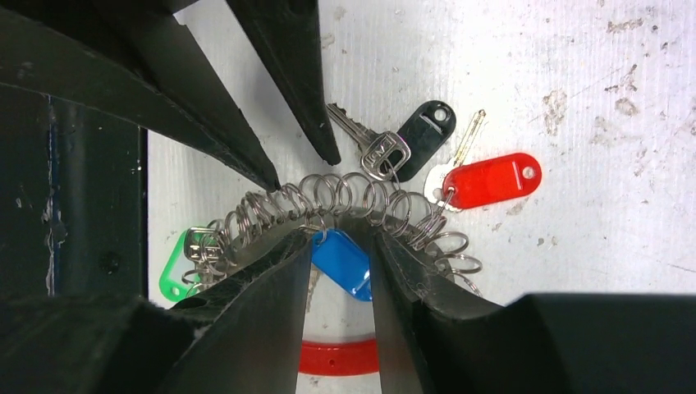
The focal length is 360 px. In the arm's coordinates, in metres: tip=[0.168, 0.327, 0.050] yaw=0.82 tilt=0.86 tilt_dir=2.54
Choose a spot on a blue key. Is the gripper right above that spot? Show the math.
Blue key: pixel (339, 258)
Going straight down, the gripper lands at: (354, 227)
Error right in the picture ≈ -0.007 m
Error up in the picture ≈ -0.016 m
Picture right, in the arm's axes = (cos(yaw), sin(yaw)) = (cos(0.82), sin(0.82)) = (0.682, 0.731)
Picture up, in the arm's axes = (-sin(yaw), cos(yaw)) = (-0.731, 0.682)
Move = error right × picture right + error up × picture up = -0.007 × (0.682, 0.731) + (-0.016) × (-0.731, 0.682) = (0.007, -0.016) m
Goal = tip + move = (0.168, 0.327) + (0.007, -0.016) = (0.175, 0.311) m
Length of the move = √(0.007² + (-0.016)²) = 0.017 m
Lined up (within 0.02 m)? 0.017 < 0.02, so yes
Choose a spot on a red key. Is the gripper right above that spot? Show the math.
Red key: pixel (496, 180)
Going straight down, the gripper lands at: (354, 227)
Error right in the picture ≈ 0.072 m
Error up in the picture ≈ 0.025 m
Picture right, in the arm's axes = (cos(yaw), sin(yaw)) = (cos(0.82), sin(0.82)) = (0.682, 0.731)
Picture up, in the arm's axes = (-sin(yaw), cos(yaw)) = (-0.731, 0.682)
Move = error right × picture right + error up × picture up = 0.072 × (0.682, 0.731) + 0.025 × (-0.731, 0.682) = (0.031, 0.070) m
Goal = tip + move = (0.168, 0.327) + (0.031, 0.070) = (0.199, 0.397) m
Length of the move = √(0.031² + 0.070²) = 0.077 m
Lined up (within 0.02 m)? 0.077 ≥ 0.02, so no
